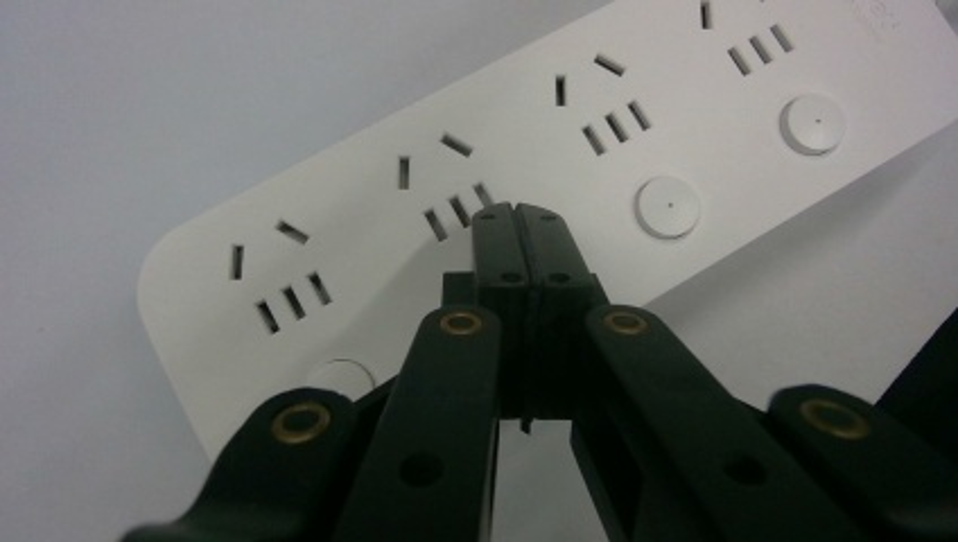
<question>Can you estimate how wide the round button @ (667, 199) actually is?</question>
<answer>I'd put it at 15 mm.</answer>
